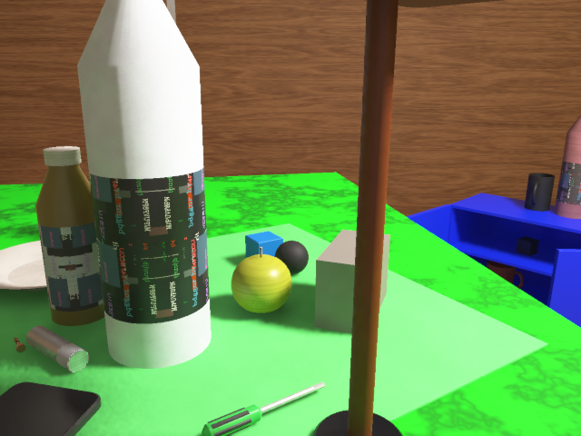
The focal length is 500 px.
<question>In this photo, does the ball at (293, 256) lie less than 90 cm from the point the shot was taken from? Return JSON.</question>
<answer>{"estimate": true}</answer>
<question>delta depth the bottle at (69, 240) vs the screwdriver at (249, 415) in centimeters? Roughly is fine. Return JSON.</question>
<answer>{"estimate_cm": 11}</answer>
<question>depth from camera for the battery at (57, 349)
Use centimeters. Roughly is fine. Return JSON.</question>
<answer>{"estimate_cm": 40}</answer>
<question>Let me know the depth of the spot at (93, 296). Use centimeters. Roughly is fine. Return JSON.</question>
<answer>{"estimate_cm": 47}</answer>
